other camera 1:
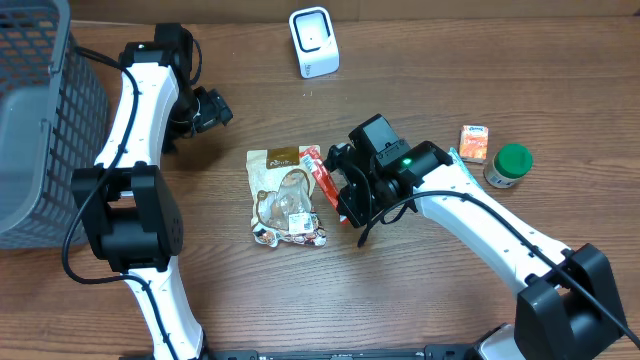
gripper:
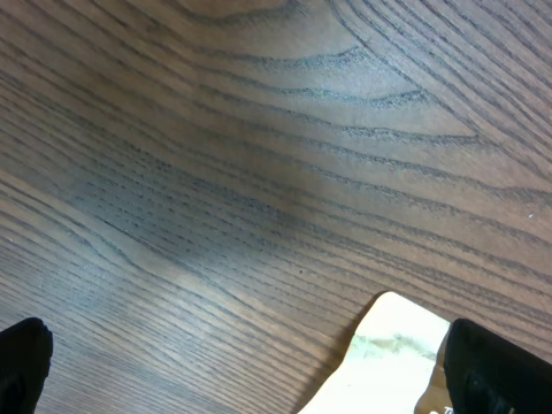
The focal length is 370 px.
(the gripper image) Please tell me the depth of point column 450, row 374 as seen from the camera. 9.1 centimetres.
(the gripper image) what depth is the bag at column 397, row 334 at 20.8 centimetres.
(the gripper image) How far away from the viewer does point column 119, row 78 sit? 14.8 centimetres.
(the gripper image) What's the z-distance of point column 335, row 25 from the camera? 14.8 centimetres.
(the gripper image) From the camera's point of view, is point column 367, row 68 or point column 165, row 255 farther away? Point column 165, row 255.
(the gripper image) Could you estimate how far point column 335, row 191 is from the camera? 17.4 centimetres.
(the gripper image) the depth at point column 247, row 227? 17.7 centimetres.
